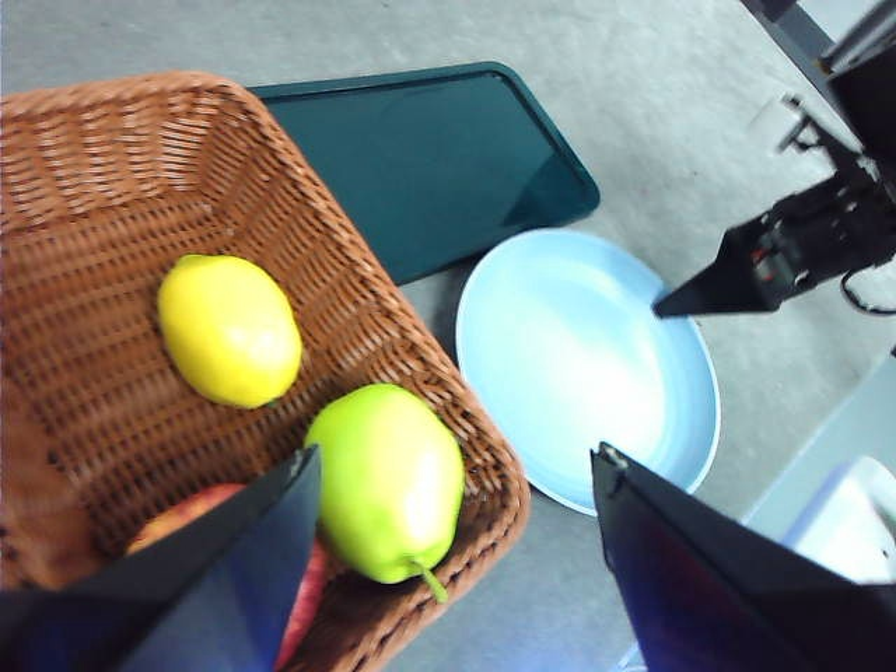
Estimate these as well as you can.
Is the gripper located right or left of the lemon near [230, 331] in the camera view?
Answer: right
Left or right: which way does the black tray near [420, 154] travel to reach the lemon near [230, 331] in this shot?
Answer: left
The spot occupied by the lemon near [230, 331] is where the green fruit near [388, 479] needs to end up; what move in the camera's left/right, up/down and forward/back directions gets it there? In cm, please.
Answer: 7.2 cm left; 6.1 cm up; 2.3 cm forward
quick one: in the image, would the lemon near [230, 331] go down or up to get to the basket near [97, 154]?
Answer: up
